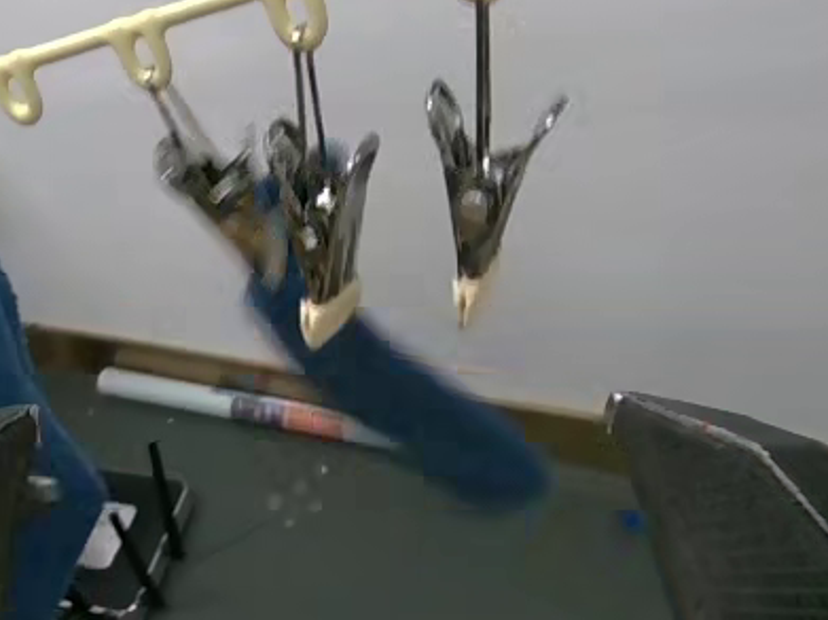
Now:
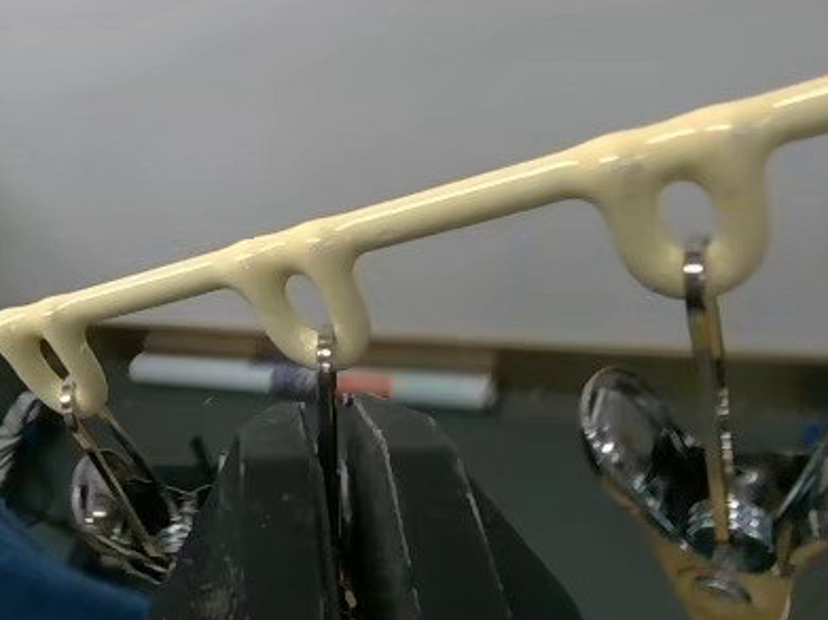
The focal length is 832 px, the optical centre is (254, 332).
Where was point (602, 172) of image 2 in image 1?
moved
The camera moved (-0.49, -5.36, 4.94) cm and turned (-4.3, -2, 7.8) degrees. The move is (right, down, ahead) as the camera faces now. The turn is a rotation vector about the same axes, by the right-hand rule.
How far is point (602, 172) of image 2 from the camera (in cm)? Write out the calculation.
Same point in image 1: it moved, so can't triangulate
Depth ≈ 9.3 cm
